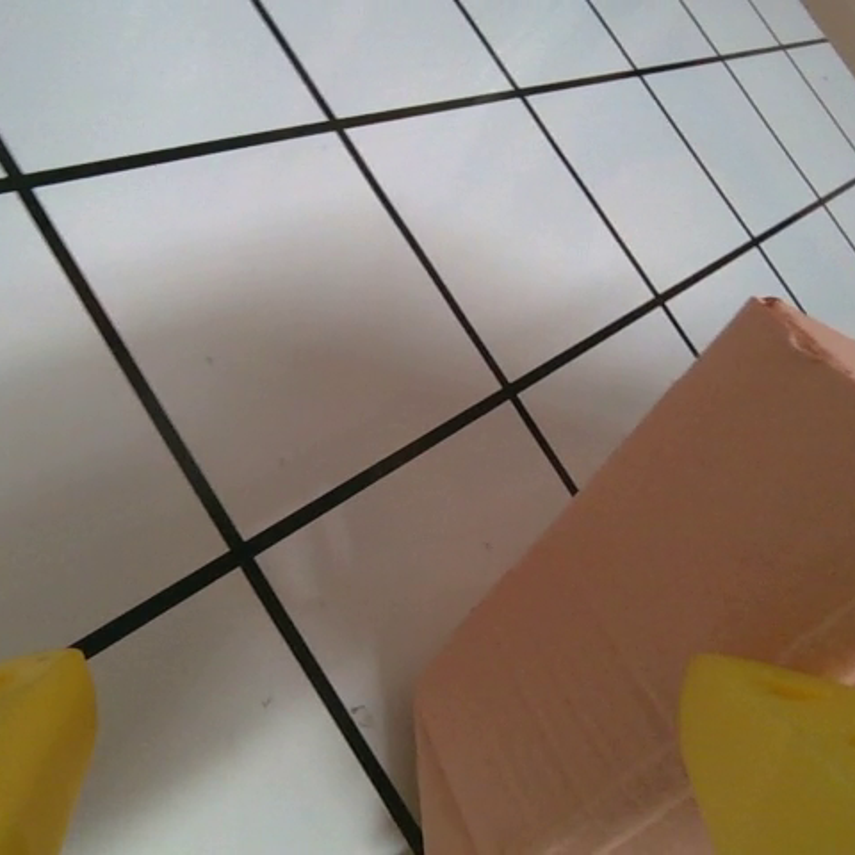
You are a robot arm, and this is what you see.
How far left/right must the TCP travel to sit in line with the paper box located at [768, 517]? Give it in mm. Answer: 49 mm right.
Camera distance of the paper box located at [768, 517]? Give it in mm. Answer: 89 mm.
